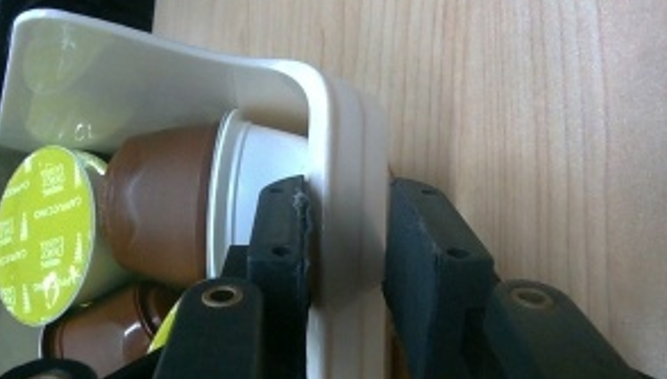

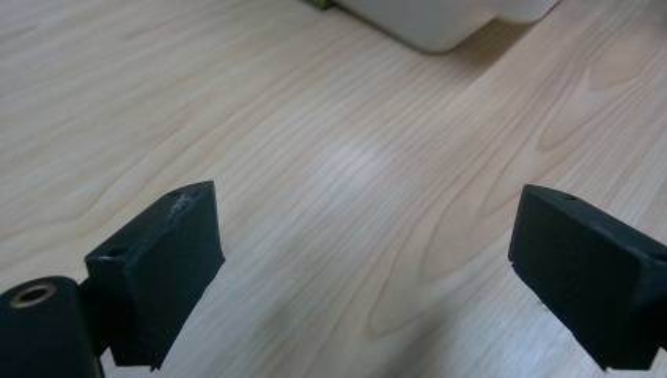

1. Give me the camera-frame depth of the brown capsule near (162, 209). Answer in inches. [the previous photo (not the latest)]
4.1 in
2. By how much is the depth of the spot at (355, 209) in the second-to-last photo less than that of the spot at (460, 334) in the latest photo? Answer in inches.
1.0 in
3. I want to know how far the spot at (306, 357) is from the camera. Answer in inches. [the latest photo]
4.5 in
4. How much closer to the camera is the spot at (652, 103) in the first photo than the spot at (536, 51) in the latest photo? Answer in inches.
3.6 in
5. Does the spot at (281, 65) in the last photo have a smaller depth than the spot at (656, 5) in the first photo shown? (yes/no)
No
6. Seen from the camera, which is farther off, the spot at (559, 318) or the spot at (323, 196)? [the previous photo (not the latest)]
The spot at (323, 196)
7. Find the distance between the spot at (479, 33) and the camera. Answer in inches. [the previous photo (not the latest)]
5.8 in
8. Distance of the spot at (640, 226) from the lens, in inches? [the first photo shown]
4.1 in
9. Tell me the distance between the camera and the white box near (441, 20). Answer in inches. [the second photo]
6.9 in
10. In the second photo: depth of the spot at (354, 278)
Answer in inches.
5.0 in
